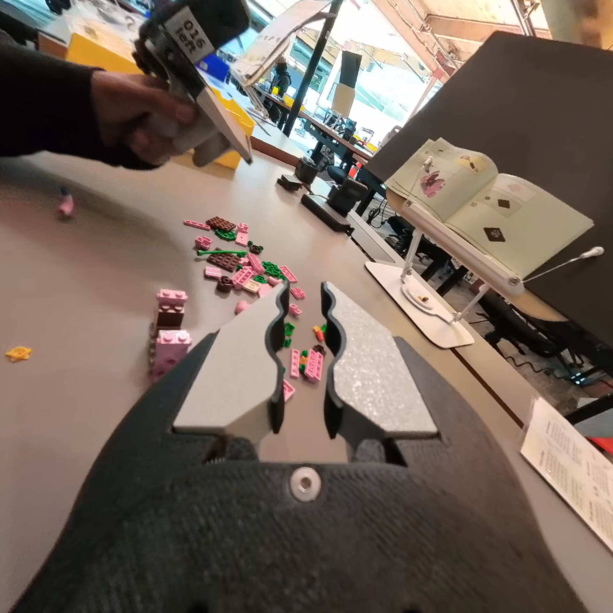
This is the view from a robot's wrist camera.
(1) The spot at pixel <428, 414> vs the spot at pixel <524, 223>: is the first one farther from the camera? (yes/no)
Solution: no
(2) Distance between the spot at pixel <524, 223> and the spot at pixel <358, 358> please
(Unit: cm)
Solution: 40.0 cm
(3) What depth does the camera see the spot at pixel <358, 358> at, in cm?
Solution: 8.4 cm
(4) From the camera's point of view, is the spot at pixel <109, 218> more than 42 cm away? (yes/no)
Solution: no
